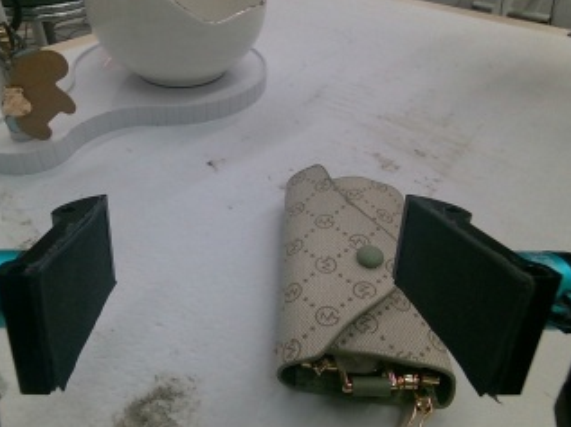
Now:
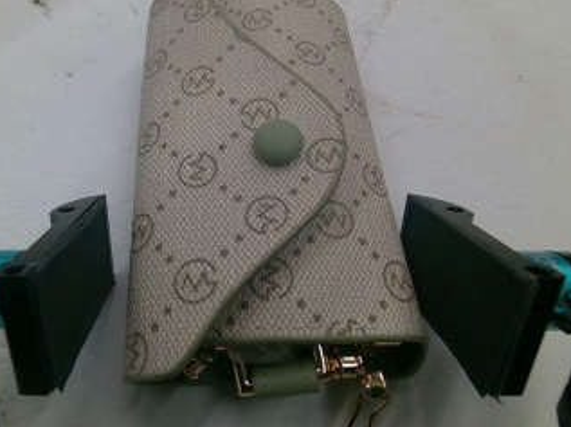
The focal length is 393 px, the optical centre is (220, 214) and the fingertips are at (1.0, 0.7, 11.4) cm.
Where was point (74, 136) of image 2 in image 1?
[234, 242]
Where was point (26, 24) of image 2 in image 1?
[203, 175]
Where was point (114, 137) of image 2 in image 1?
[258, 247]
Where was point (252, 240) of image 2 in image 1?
[357, 301]
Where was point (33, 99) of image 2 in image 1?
[208, 218]
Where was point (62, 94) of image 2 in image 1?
[226, 217]
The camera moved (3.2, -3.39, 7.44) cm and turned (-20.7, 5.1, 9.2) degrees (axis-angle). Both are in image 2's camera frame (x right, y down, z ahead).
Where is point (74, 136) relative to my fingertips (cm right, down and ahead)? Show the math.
Match in image 1: (234, 242)
Lens distortion: small
Without the rotation = (234, 242) rotated by (20.7, -5.1, -9.2) degrees = (191, 97)
Parallax in x = 191 - 74 = 117 px
Pixels from centre = 191 - 220 = -29 px
Depth = (focal length * move right - pixels from centre * move ahead) / parallax = (393 * 3.2 - (-29) * 7.44) / 117 = (1257.6 - (-215.76)) / 117 = 1473.36 / 117 = 12.6 cm
Right of the camera = (x - centre x) * depth / focal length = (74 - 220) * 12.6 / 393 = -4.7 cm
Down from the camera = (y - centre y) * depth / focal length = (136 - 214) * 12.6 / 393 = -2.5 cm
Offset = (right, down, depth) - fingertips = (-4.7, -2.5, 12.6) - (1.0, 0.7, 11.4) = (-5.7, -3.2, 1.2) cm
Between the fingers? no
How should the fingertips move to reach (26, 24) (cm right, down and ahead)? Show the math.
Match in image 1: (203, 175)
Lens distortion: small
Without the rotation = (203, 175) rotated by (20.7, -5.1, -9.2) degrees = (145, 26)
Parallax in x = 145 - 26 = 119 px
Pixels from centre = 145 - 220 = -75 px
Depth = (focal length * move right - pixels from centre * move ahead) / parallax = (393 * 3.2 - (-75) * 7.44) / 119 = (1257.6 - (-558)) / 119 = 1815.6 / 119 = 15.3 cm
Right of the camera = (x - centre x) * depth / focal length = (26 - 220) * 15.3 / 393 = -7.6 cm
Down from the camera = (y - centre y) * depth / focal length = (24 - 214) * 15.3 / 393 = -7.4 cm
Offset = (right, down, depth) - fingertips = (-7.6, -7.4, 15.3) - (1.0, 0.7, 11.4) = (-8.6, -8.1, 3.9) cm
Between the fingers? no
